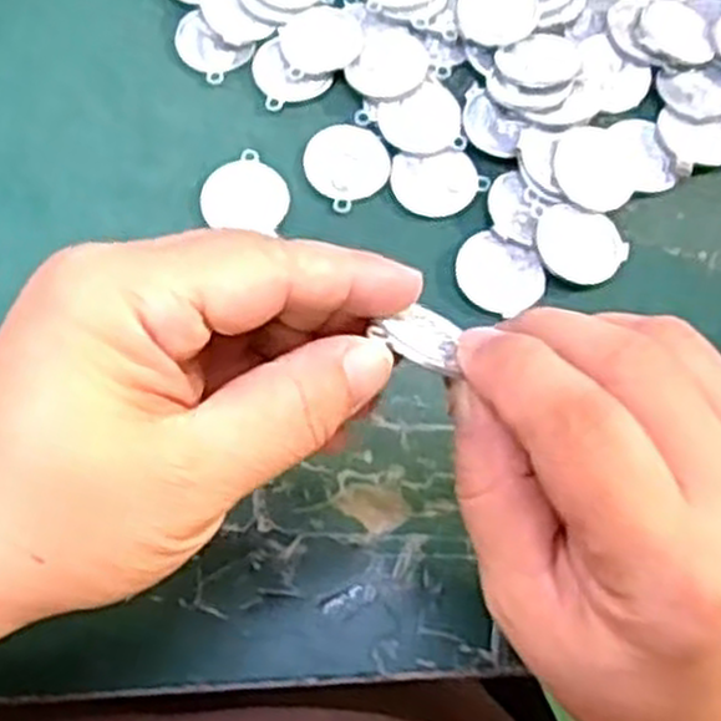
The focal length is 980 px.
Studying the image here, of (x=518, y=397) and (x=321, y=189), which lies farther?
(x=321, y=189)

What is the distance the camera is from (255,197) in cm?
33.3

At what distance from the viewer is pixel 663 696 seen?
8.26 inches

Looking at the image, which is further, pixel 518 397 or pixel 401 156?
pixel 401 156

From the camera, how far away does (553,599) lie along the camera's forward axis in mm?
222

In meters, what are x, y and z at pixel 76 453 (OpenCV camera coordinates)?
(-0.056, 0.018, 0.189)

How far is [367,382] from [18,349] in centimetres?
7.6

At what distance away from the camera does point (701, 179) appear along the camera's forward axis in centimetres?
34.4

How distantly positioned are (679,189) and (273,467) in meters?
0.204

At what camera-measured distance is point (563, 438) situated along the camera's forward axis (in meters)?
0.199

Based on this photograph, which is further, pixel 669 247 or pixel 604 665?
pixel 669 247

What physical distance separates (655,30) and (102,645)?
28.0 centimetres

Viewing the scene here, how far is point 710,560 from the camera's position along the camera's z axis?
0.194 m

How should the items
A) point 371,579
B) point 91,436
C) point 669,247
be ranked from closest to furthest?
point 91,436 < point 371,579 < point 669,247

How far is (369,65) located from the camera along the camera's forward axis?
35.0 centimetres

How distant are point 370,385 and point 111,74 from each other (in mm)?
197

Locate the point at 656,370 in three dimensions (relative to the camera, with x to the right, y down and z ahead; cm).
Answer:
(6.3, 0.2, 21.4)

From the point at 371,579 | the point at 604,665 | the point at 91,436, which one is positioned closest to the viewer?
the point at 91,436

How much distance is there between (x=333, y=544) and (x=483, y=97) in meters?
0.166

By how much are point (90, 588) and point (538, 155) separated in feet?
0.702

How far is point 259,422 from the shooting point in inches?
7.95

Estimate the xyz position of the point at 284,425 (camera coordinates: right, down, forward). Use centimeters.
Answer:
(-1.6, 1.3, 20.4)

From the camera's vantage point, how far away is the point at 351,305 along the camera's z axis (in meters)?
0.221
